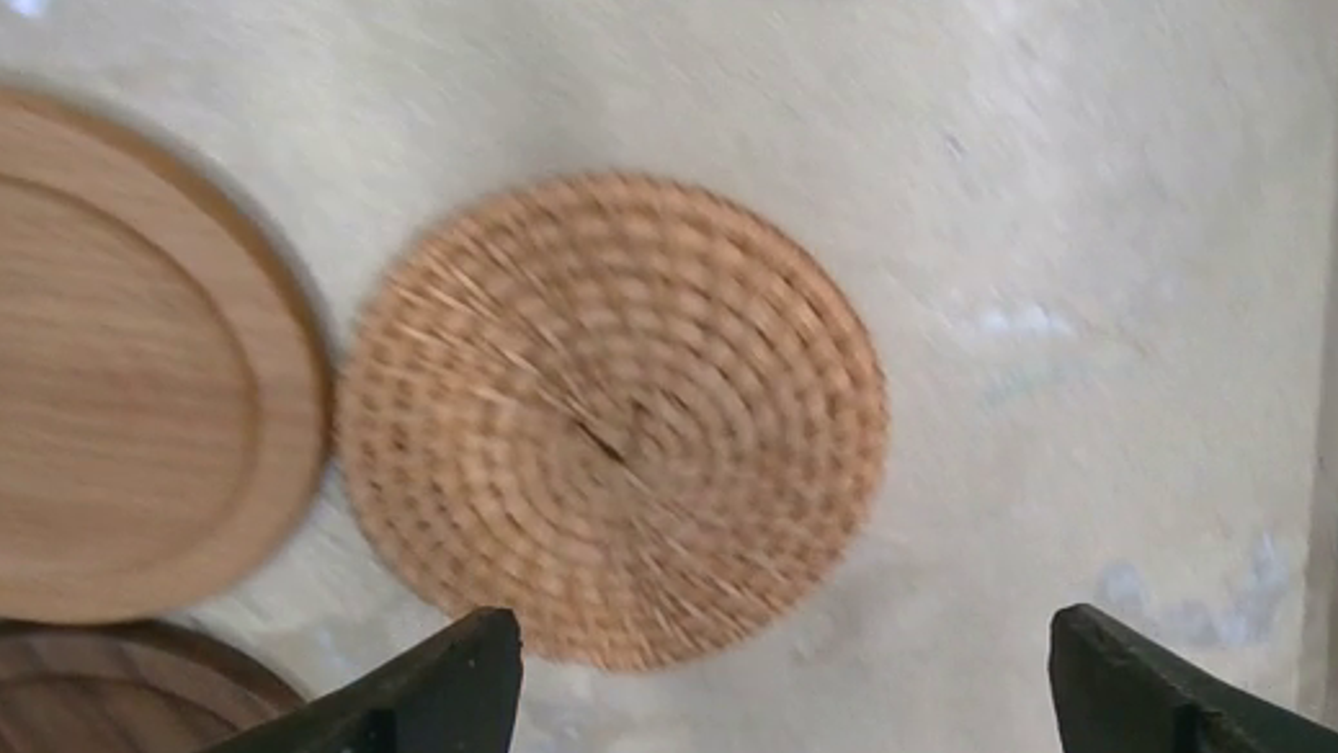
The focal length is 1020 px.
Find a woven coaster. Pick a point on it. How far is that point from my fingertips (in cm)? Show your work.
Where the fingertips would meet: at (782, 624), depth ≈ 15.0 cm
Woven coaster: at (614, 406), depth ≈ 18.2 cm
Ahead = object depth - fingertip depth = 18.2 - 15.0 = 3.2 cm
Right of the fingertips ≈ -3.0 cm
Down from the fingertips ≈ -3.6 cm
Straight-line distance = sqrt(ahead^2 + right^2 + down^2) = sqrt(3.2^2 + (-3.0)^2 + (-3.6)^2) = 5.7 cm
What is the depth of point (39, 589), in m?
0.177
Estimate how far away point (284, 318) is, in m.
0.163
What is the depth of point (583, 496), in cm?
19.0
